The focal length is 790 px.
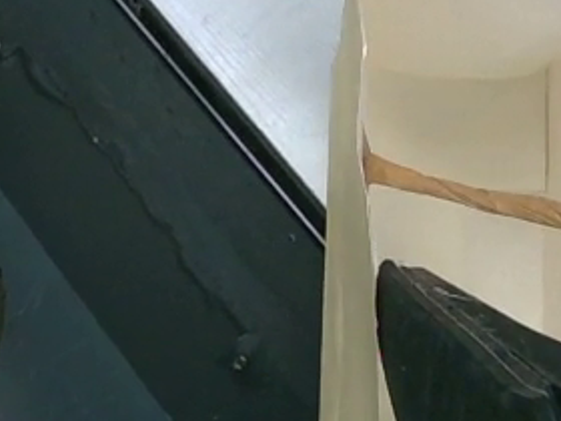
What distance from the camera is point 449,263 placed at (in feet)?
1.353

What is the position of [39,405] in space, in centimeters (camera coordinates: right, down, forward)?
(-15.3, 12.3, 50.0)

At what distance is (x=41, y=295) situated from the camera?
49.2 cm

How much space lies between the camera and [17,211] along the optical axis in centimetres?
48.9

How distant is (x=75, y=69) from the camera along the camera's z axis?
0.468m

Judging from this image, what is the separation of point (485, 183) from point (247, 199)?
129mm

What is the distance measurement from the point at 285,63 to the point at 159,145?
89 mm

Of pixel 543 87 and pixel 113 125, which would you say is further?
pixel 113 125

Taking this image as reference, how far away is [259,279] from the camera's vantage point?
45.7 centimetres

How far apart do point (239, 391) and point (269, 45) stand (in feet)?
0.652

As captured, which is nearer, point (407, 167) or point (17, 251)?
point (407, 167)

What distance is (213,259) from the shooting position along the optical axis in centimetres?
46.2

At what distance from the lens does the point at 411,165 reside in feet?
1.332

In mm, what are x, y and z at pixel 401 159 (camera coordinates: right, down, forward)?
(60, -26, 405)

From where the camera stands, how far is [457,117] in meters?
0.401

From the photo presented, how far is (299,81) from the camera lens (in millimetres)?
440

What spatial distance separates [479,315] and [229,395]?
1.197 feet

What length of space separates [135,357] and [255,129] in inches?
6.13

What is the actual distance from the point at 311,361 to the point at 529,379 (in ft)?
1.198

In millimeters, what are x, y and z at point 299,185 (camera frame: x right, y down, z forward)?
(10, -15, 447)

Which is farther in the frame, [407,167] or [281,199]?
[281,199]
